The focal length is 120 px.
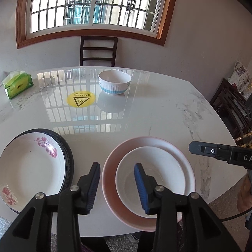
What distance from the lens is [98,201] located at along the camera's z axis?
0.183 metres

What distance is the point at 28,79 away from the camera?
352 mm

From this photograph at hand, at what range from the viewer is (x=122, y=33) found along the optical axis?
0.881 meters

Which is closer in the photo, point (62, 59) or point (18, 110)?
point (18, 110)

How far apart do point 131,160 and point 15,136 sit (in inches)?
12.55

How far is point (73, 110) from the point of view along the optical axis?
326mm

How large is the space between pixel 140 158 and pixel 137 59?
1.217m

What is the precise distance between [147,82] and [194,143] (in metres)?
0.465

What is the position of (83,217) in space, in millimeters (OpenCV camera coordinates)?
(-72, 162, 155)

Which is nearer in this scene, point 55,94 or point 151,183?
point 151,183

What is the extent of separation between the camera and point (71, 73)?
0.494 meters

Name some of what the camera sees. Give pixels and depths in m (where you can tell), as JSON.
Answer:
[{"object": "plain white bowl", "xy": [157, 171], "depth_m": 0.191}, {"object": "pale pink plate", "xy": [110, 174], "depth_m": 0.154}, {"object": "white plate", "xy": [29, 171], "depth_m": 0.170}, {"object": "counter", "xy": [157, 108], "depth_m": 0.410}, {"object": "black-rimmed plate", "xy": [69, 155], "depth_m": 0.198}, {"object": "green tissue pack", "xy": [19, 84]}]

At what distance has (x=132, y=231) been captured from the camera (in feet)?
0.504

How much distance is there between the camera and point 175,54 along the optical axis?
1.135m

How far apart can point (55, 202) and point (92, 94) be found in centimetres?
38.2

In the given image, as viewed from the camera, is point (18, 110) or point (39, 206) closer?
point (39, 206)

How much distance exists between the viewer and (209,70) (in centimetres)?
134.7

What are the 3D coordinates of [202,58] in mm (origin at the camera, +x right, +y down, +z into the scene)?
(1064, -940, 1197)
